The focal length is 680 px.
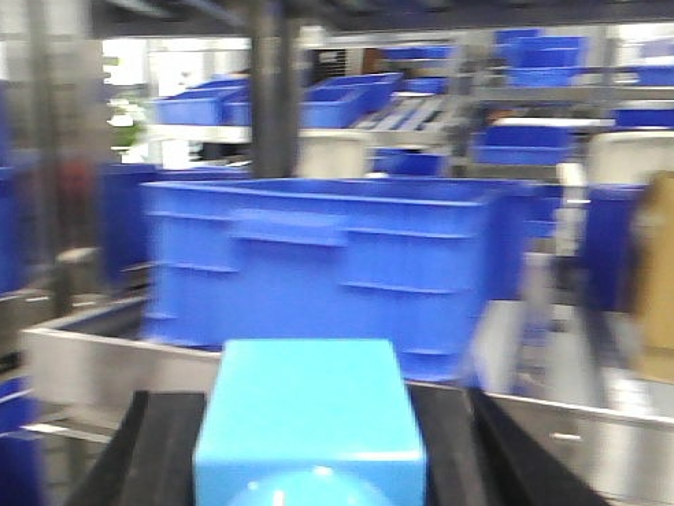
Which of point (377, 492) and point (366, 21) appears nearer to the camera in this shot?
point (377, 492)

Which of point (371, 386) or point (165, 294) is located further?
point (165, 294)

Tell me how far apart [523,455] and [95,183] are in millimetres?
686

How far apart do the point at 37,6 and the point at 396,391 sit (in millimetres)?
713

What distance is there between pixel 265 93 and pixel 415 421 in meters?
1.069

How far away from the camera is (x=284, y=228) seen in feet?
2.003

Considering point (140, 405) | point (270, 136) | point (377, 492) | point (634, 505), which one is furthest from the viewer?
point (270, 136)

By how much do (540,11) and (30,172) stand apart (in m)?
0.823

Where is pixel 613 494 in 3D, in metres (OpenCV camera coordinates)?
(0.223, 0.196, 0.556)

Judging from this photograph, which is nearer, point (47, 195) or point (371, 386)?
point (371, 386)

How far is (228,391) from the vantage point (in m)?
0.102

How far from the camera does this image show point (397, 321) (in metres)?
0.599

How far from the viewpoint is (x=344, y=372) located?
0.108 m

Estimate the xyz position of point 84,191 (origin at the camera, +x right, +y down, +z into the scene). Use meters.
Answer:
(-0.271, -0.066, 0.705)

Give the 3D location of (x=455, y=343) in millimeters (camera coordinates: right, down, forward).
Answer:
(105, 80, 599)

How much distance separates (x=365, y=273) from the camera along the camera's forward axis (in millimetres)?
596

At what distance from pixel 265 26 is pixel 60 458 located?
0.713 meters

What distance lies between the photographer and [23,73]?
683 mm

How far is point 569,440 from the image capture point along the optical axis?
0.553 m

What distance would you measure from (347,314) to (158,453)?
20.39 inches

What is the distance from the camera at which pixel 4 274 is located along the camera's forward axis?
78.8 centimetres

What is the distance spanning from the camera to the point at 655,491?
549 millimetres

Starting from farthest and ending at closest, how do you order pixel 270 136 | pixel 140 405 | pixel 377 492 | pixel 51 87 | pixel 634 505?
pixel 270 136
pixel 51 87
pixel 634 505
pixel 140 405
pixel 377 492
